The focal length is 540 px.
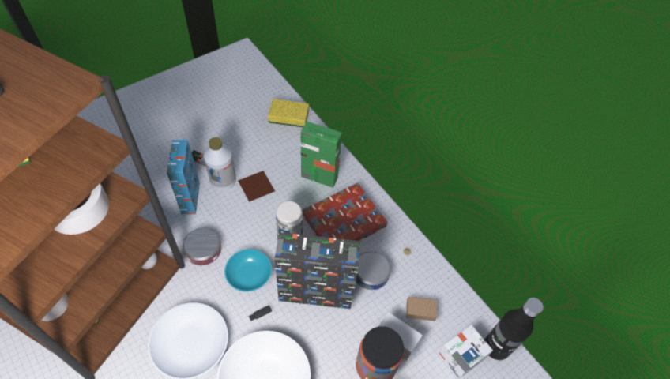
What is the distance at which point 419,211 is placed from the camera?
2.429 metres

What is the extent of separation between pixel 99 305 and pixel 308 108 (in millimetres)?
762

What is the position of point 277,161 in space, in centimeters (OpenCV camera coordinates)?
(-15.2, -7.4, 142.8)

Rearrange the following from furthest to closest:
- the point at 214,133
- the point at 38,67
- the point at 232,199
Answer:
the point at 214,133
the point at 232,199
the point at 38,67

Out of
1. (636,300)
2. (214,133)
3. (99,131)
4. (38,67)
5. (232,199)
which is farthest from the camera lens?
(636,300)

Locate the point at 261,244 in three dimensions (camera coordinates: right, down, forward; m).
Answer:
(-0.174, 0.131, 1.286)

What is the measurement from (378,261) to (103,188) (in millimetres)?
604

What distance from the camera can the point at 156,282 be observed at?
3.937 ft

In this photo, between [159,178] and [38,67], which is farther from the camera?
[159,178]

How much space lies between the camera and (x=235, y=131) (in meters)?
1.479

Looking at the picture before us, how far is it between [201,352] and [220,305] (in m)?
0.108

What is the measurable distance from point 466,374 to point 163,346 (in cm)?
63.8

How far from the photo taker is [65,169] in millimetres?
842

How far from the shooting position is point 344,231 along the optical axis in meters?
1.286

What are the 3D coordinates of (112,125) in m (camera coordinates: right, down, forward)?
(-0.606, -0.176, 1.470)

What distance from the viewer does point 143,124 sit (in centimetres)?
147.7

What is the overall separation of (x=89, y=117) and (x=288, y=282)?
0.788 metres

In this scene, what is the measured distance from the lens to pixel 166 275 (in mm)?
1210

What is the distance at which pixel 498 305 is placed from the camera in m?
2.189

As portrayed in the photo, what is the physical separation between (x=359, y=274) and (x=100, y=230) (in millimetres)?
552

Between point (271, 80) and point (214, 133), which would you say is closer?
point (214, 133)

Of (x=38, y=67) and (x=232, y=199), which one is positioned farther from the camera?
(x=232, y=199)

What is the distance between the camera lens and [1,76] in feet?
2.468
